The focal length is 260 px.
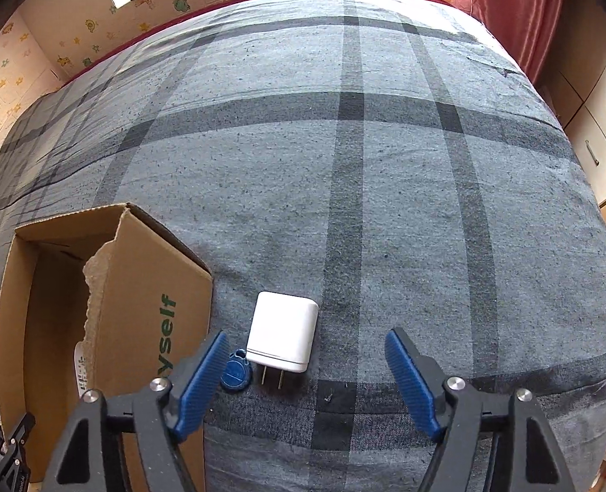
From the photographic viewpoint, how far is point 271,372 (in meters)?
0.17

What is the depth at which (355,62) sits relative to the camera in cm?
29.3

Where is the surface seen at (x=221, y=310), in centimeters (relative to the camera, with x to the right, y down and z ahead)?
(-6.5, 5.1, 19.3)

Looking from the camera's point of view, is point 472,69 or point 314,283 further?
point 472,69

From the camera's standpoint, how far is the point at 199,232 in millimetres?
220

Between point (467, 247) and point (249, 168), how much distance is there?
0.688 ft

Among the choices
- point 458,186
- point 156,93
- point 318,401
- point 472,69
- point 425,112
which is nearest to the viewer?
point 318,401

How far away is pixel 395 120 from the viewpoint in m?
0.24

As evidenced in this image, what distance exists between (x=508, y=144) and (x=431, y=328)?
240mm

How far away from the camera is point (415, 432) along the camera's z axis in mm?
135

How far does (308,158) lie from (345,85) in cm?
13.0

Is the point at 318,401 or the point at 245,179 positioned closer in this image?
the point at 318,401

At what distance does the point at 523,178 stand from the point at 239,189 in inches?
11.73

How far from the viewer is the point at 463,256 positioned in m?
0.18

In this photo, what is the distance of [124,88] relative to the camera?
0.39 meters

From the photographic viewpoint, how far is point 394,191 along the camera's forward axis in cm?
21.0

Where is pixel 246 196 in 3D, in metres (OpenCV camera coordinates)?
(-0.051, -0.045, 0.227)

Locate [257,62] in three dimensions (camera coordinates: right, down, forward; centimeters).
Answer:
(-7.1, -28.6, 32.3)

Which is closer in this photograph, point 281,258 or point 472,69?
point 281,258

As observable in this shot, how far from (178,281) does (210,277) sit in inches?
1.86

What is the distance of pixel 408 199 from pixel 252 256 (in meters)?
0.14

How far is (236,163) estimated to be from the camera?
0.805ft

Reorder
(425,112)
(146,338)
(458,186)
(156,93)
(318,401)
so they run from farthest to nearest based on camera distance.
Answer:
(156,93) → (425,112) → (458,186) → (318,401) → (146,338)
